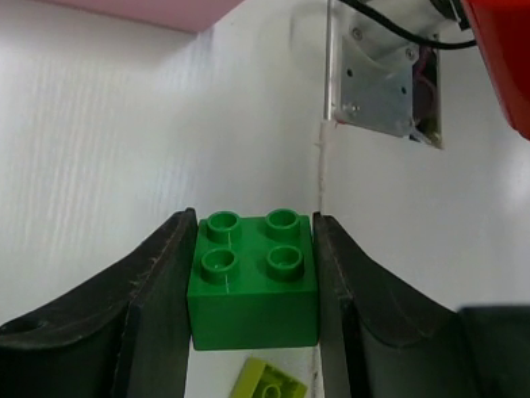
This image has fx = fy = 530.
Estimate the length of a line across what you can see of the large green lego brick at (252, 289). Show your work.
True size ~ 3.3 cm
Opposite edges: (250, 219), (254, 347)
Size in the image = sqrt((254 - 250)**2 + (347 - 219)**2) = 128 px
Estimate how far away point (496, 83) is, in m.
0.094
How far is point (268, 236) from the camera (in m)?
0.138
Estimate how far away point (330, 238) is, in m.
0.120
